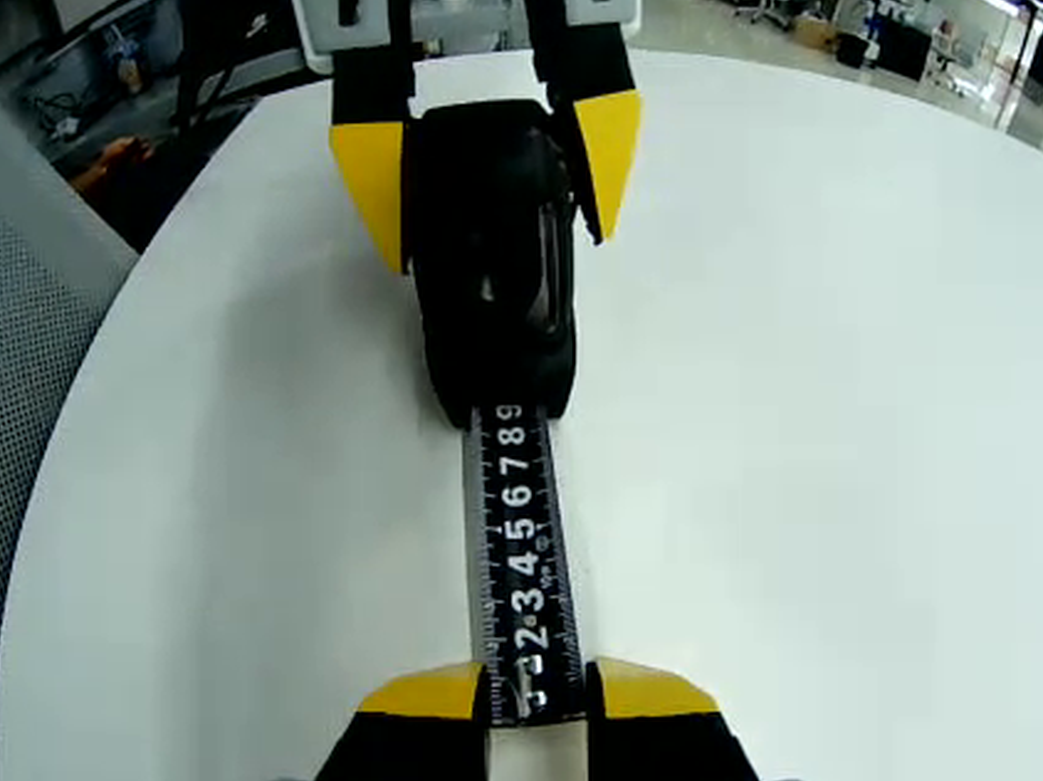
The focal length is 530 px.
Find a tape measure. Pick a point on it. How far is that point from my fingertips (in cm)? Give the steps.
Where the fingertips would meet: pixel (535, 658), depth ≈ 12.5 cm
Tape measure: pixel (527, 629), depth ≈ 12.0 cm
Ahead = object depth - fingertip depth = 12.0 - 12.5 = -0.5 cm
Right of the fingertips ≈ -0.2 cm
Down from the fingertips ≈ -1.1 cm
Distance = sqrt(ahead^2 + right^2 + down^2) = sqrt((-0.5)^2 + (-0.2)^2 + (-1.1)^2) = 1.2 cm
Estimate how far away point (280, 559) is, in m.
0.147
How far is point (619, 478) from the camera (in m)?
0.160
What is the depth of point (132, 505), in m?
0.158
